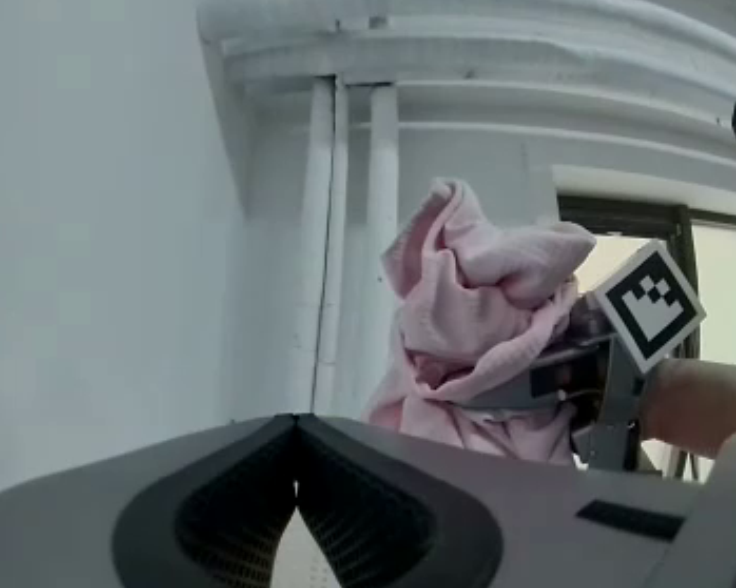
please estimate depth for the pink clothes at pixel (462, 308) I'd estimate 8.9 inches.
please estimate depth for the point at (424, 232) I'd estimate 9.8 inches.
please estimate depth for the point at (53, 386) I'd estimate 13.7 inches.
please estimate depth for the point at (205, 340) I'd estimate 33.3 inches.
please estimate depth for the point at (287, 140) I'd estimate 44.0 inches.
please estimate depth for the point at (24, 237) I'd estimate 11.1 inches.
